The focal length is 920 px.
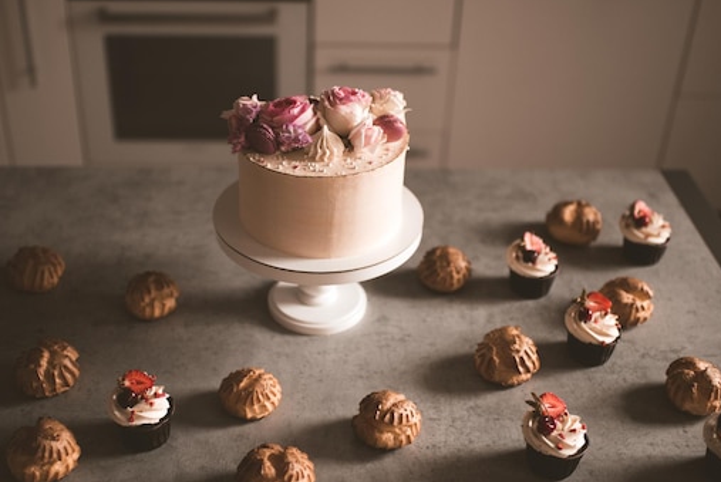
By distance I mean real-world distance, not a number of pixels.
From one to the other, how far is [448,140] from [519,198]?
3.71ft

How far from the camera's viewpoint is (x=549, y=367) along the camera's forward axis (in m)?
1.66

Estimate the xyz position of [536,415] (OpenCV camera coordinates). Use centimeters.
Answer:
(27, 27, 144)

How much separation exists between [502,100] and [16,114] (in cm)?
163

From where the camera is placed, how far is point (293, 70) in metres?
3.06

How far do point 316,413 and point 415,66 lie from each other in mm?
1783

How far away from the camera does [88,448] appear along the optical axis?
144 cm

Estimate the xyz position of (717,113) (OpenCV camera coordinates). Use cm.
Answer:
(122, -44, 320)

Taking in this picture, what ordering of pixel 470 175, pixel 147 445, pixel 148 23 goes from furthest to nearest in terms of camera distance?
pixel 148 23 > pixel 470 175 > pixel 147 445

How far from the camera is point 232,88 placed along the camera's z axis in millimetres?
3087

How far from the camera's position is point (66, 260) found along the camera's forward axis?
1.85 meters

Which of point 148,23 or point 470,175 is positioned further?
point 148,23

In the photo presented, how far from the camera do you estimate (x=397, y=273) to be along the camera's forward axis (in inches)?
74.1

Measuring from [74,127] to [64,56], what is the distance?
0.25 metres

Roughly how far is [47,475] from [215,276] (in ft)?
1.92

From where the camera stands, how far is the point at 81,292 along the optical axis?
177 cm

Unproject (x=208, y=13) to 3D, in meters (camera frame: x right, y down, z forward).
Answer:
(-0.48, -0.72, 2.93)

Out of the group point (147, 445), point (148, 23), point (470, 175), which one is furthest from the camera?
point (148, 23)

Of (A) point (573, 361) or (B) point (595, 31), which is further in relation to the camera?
(B) point (595, 31)

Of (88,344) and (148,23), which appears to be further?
(148,23)

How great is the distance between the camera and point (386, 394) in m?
1.49

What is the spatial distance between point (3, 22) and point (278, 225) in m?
1.78

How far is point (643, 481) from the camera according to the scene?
1.43 meters
